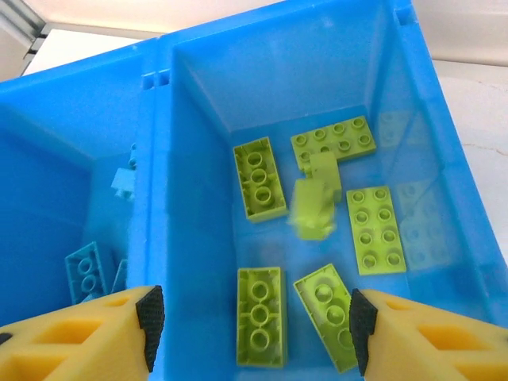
Q1. How do I get the green brick seen at <378, 248> to the location of the light blue lego seen at <90, 267>? Answer in camera directions: left/right, up/down, forward/back. Report lengths in centimeters.
A1. left 22.7, down 2.4, forward 3.9

Q2. Would a finger opening of 2 cm be wide enough for the green brick seen at <378, 248>? True or false?
A2. false

